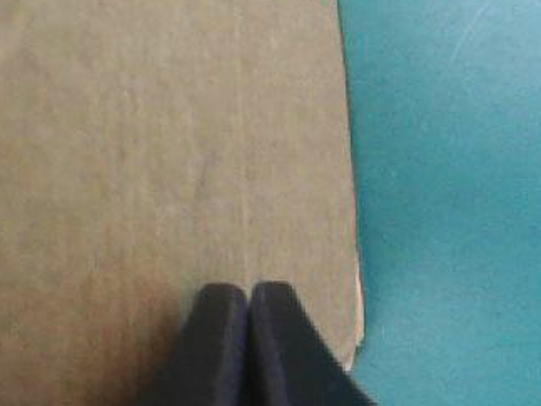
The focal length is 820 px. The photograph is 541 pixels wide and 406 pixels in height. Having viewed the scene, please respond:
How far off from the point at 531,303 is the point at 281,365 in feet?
0.510

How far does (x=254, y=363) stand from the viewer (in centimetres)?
10.2

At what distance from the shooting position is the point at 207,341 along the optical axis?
100 millimetres

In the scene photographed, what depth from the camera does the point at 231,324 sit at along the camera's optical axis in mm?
105

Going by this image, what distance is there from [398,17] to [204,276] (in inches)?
5.16

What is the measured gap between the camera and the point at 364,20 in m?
0.239

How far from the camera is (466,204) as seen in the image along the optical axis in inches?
9.30

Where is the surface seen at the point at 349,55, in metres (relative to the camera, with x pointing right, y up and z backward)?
(0.023, 0.043, -0.242)

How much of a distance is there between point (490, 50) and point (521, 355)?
0.276 feet

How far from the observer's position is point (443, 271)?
24.0cm

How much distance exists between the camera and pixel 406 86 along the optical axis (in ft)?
0.780

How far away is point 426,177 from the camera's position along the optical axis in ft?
0.784

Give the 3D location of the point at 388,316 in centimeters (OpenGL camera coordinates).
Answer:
(3.4, -3.3, -24.7)

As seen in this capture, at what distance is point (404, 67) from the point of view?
237 mm

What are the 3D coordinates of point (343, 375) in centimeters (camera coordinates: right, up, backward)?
(0.8, -1.9, -9.5)
